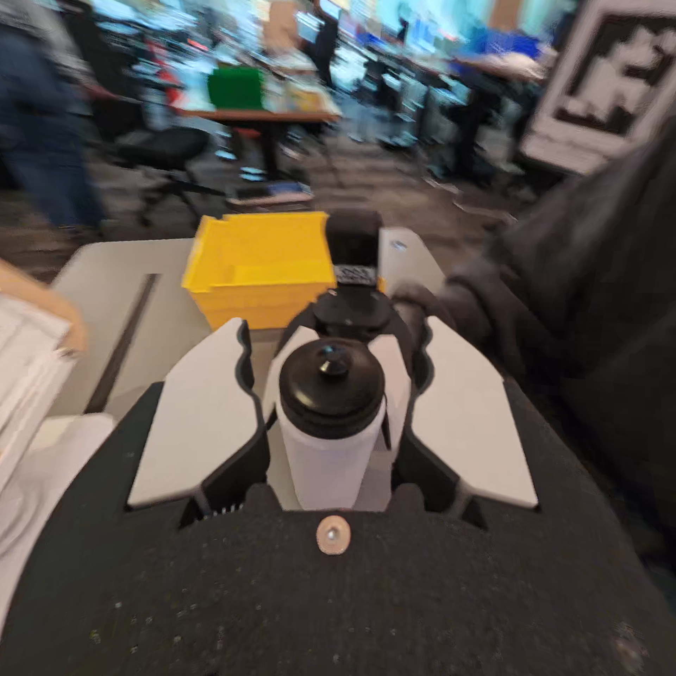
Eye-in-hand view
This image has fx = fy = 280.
Q1. Could you work out the distance between the spot at (408, 378) and the spot at (359, 25)? [m] Round it. Leave out the unit.
A1. 5.56

Q2. Could you estimate how far the black lid at pixel (331, 387) is from the camera? [m] Round it. Leave out the unit.
A2. 0.16

Q3. The spot at (405, 282) is less than 0.9 metres from camera, true?
A3. yep

Q4. Nearer to camera: the spot at (80, 293), or the spot at (359, 25)?
A4. spot at (80, 293)

Q5. Need to know the nearer one: the spot at (8, 177) or the spot at (461, 101).
A5. spot at (8, 177)

Q6. So how far away from us is the spot at (408, 378) in this picture? [m] Round it. Leave out the unit.
A6. 0.22

Q7. How far back from the lens is the spot at (102, 279)? [m] Round it. Leave out the unit.
A7. 0.54

